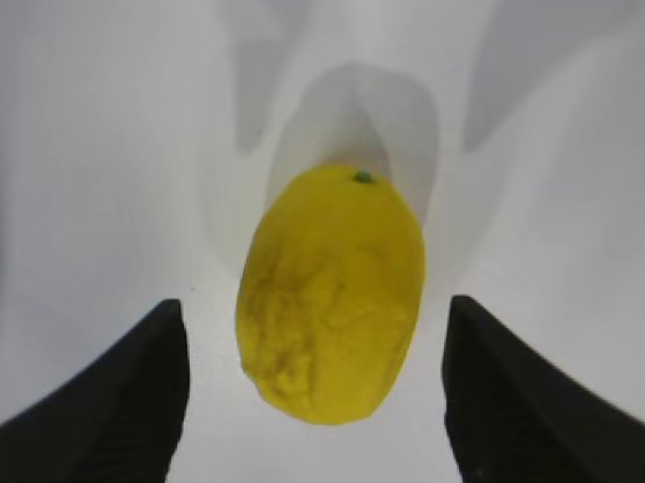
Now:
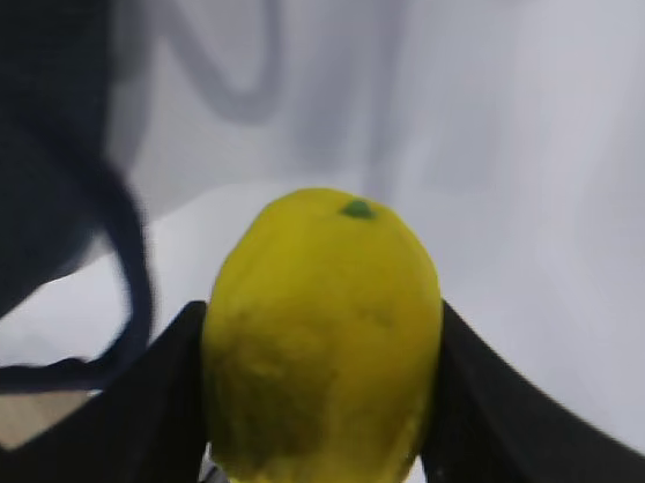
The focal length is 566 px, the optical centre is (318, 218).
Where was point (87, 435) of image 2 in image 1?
on the gripper
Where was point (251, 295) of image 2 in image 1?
moved
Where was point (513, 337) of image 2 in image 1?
[246, 414]
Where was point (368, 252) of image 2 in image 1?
moved
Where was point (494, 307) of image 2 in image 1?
[218, 385]
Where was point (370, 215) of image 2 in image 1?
moved
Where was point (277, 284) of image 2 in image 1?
moved
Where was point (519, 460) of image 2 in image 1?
on the gripper
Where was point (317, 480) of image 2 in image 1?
moved
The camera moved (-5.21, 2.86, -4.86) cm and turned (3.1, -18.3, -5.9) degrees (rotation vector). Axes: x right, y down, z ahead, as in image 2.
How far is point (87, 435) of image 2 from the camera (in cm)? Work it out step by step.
Same point in image 1: it moves with the camera, so can't triangulate
Estimated depth: about 7.2 cm
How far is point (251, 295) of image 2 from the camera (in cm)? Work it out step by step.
Same point in image 1: it moved, so can't triangulate
Estimated depth: about 9.7 cm
